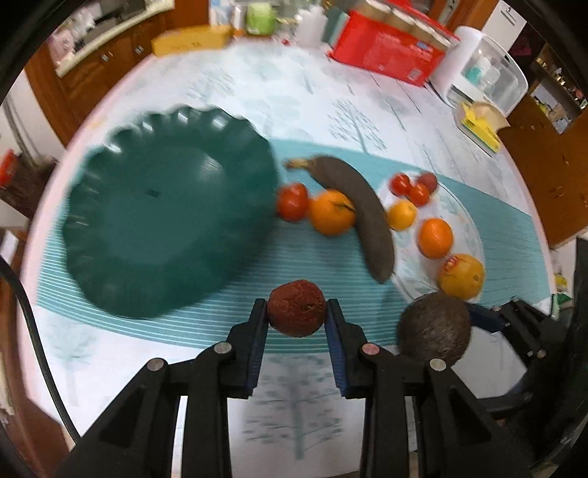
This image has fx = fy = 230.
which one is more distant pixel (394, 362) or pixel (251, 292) pixel (251, 292)
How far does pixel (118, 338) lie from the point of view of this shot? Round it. ~0.14 meters
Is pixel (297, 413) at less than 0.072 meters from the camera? no
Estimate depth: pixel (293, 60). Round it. ~0.35 meters
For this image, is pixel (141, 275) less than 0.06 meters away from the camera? no
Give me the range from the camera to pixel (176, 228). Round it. ~0.18 meters
